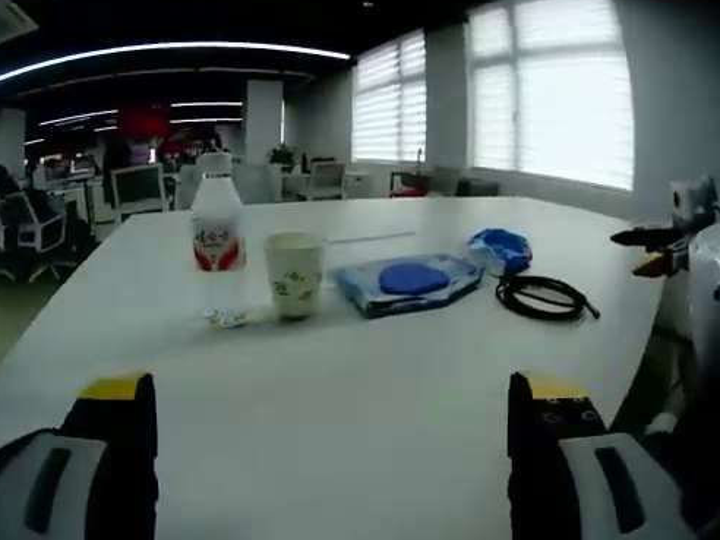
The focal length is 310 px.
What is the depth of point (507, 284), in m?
0.40
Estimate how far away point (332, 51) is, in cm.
426.1
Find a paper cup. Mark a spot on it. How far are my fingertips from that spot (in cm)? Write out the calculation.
Where the fingertips would meet: pixel (334, 351), depth ≈ 12.4 cm
Paper cup: pixel (294, 274), depth ≈ 30.9 cm
Forward = object depth - fingertip depth = 30.9 - 12.4 = 18.5 cm
Right of the fingertips ≈ -4.4 cm
Down from the fingertips ≈ -0.7 cm
Total distance = √(forward² + right² + down²) = √(18.5² + (-4.4)² + (-0.7)²) = 19.0 cm
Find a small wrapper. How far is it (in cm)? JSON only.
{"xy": [226, 318], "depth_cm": 30.5}
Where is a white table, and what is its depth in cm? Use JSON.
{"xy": [360, 404], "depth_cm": 20.7}
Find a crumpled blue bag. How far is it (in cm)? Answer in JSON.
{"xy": [501, 249], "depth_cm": 48.3}
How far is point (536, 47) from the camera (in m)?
2.04
